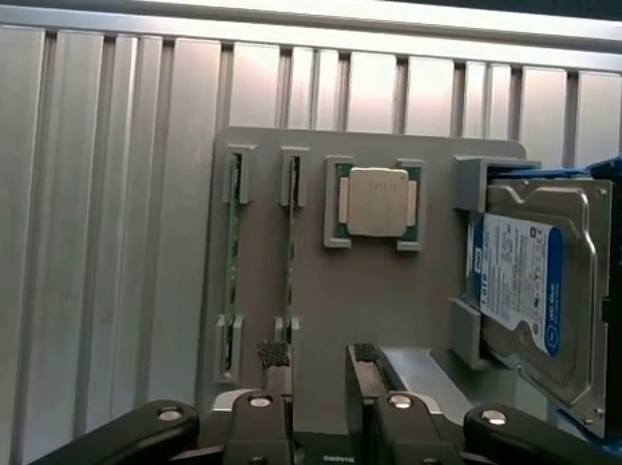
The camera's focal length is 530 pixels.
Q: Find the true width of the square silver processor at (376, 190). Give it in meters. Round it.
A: 0.04m
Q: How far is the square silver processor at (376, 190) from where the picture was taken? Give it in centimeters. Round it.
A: Roughly 33cm from the viewpoint.
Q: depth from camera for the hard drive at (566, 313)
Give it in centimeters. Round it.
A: About 23cm from the camera.
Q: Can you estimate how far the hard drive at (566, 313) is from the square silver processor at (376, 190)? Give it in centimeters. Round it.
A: The distance is about 14cm.
